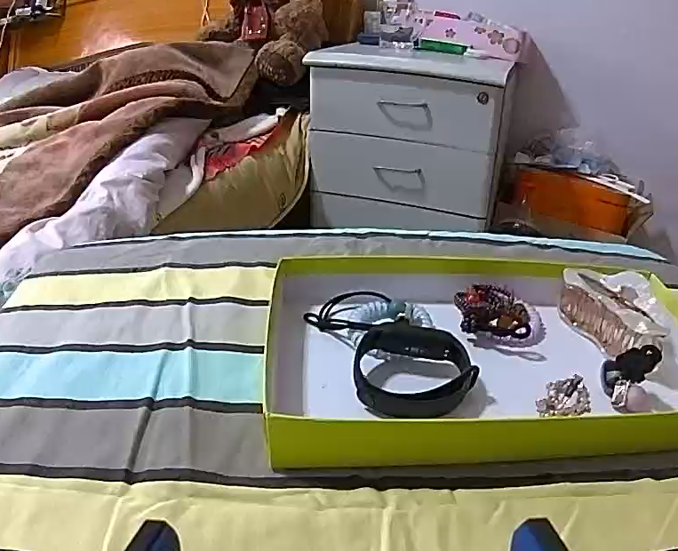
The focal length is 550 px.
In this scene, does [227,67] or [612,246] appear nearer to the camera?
[612,246]

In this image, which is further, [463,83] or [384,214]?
[384,214]

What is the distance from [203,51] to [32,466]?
1.122 meters

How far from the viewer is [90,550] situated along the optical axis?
19.5 cm

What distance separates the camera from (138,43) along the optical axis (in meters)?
1.625

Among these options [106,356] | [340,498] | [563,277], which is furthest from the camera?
[563,277]

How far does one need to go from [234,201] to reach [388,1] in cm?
76.4

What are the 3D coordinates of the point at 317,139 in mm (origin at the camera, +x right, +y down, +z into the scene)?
(-44, -288, 1132)

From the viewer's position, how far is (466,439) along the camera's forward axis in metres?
0.235

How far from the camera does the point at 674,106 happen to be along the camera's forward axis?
1209 millimetres

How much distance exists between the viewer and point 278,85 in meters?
1.162

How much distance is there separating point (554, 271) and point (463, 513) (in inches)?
8.11

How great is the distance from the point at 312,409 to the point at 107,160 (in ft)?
2.152

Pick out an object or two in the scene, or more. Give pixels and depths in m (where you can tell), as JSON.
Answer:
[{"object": "shallow lime-green tray", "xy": [494, 440], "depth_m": 0.235}, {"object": "black wristband", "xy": [411, 380]}, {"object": "pink bead", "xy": [635, 399], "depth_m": 0.273}, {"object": "small gold bracelet", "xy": [565, 395]}, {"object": "purple coil", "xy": [537, 321], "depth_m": 0.344}]

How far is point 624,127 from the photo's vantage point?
129.0 cm

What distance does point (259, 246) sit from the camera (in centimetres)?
44.1

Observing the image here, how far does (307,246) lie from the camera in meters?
0.440

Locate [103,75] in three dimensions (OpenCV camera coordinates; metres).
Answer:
(-0.555, -0.505, 1.174)
